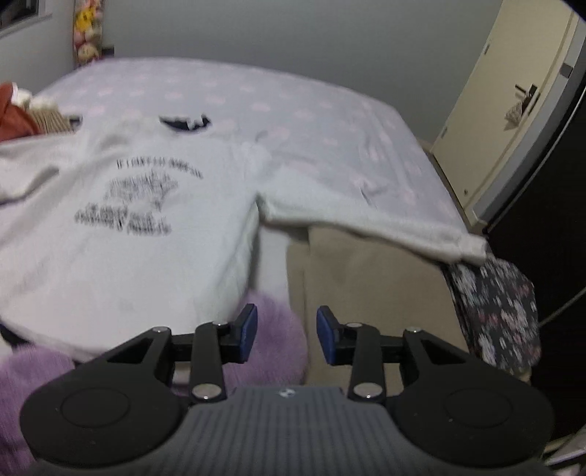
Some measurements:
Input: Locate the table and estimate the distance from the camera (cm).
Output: Not visible
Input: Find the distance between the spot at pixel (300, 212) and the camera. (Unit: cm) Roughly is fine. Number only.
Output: 45
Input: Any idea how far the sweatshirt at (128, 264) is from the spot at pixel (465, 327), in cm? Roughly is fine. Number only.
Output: 53
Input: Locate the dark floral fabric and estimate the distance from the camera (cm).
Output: (502, 311), 37 cm
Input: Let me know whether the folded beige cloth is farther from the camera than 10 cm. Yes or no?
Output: Yes
